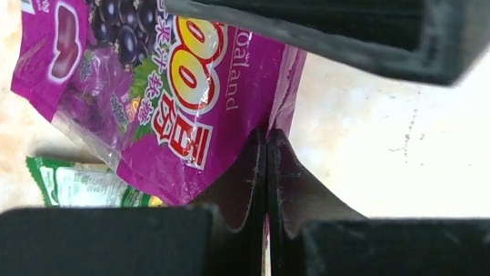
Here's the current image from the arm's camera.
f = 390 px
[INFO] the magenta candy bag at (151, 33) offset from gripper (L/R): 4.5 cm to the left
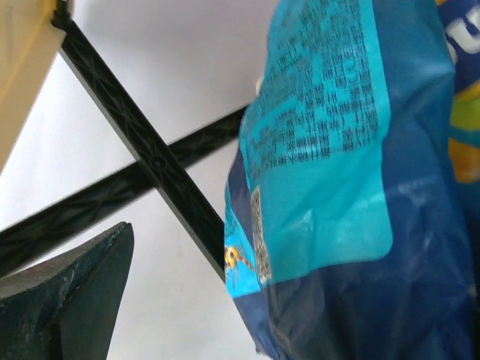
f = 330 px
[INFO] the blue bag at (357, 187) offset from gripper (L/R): 3.4 cm to the right
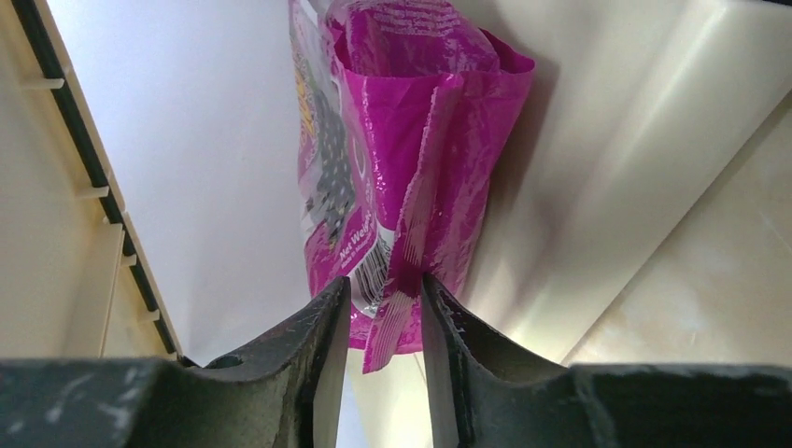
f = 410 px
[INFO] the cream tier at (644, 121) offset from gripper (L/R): 6.1 cm to the right
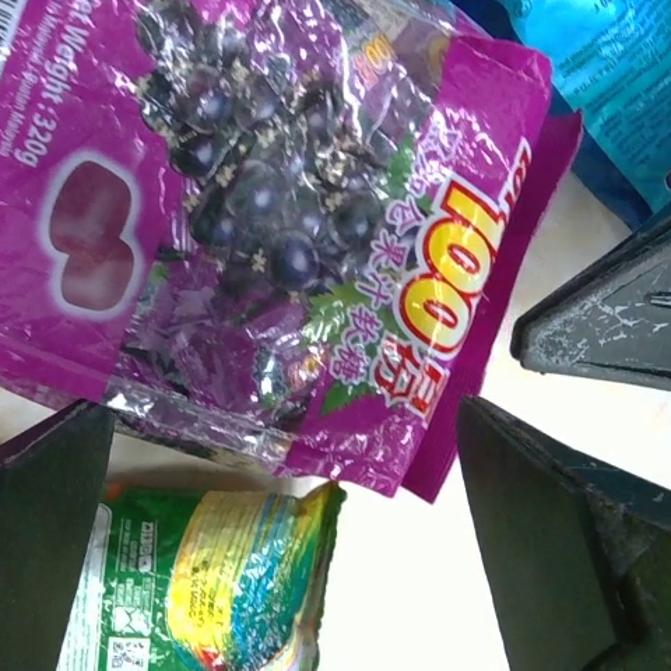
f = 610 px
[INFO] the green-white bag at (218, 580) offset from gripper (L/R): 1.9 cm to the left
